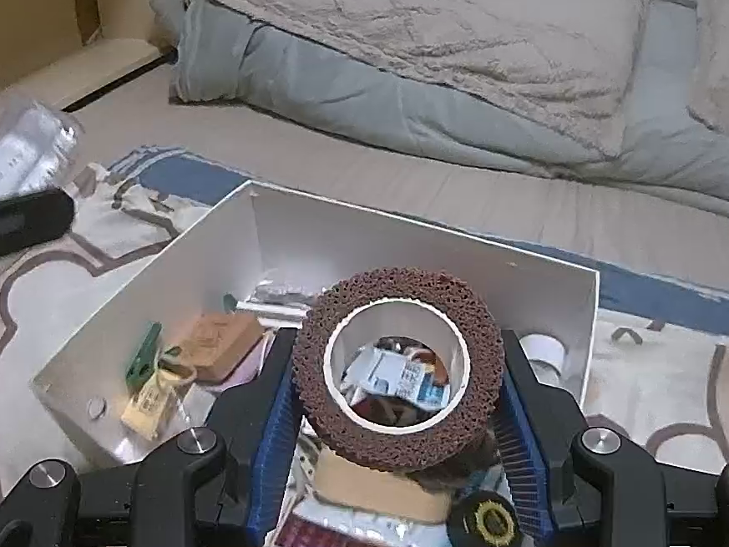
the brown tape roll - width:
0.042 m
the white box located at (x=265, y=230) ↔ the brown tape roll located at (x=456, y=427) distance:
0.400 m
